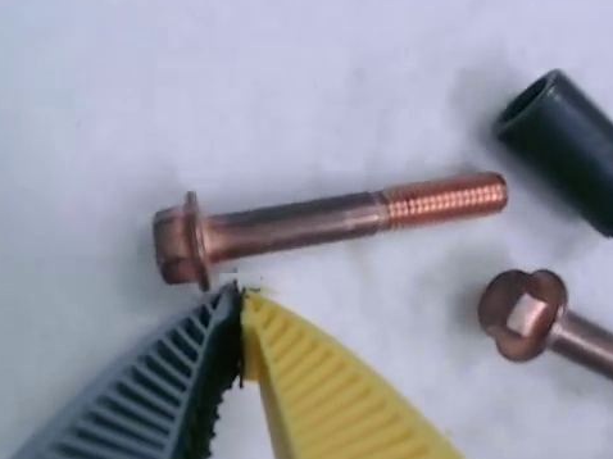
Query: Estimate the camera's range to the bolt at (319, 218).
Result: 11.5 centimetres
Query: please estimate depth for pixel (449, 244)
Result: 12.3 centimetres
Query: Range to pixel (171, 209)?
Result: 11.3 centimetres
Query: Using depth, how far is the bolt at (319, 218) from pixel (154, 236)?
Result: 3.3 centimetres
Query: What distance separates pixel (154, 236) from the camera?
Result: 11.2 centimetres
